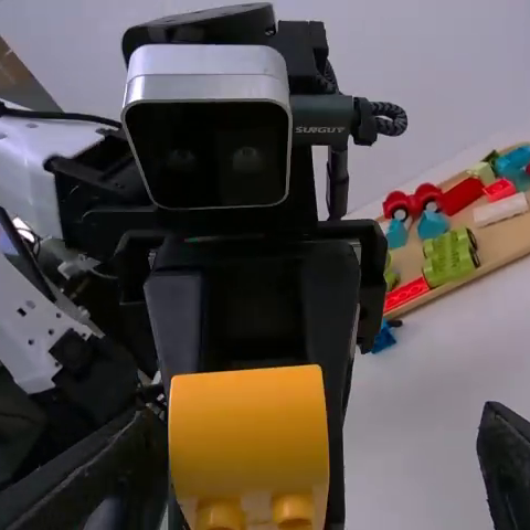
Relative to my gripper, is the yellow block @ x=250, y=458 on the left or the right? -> left
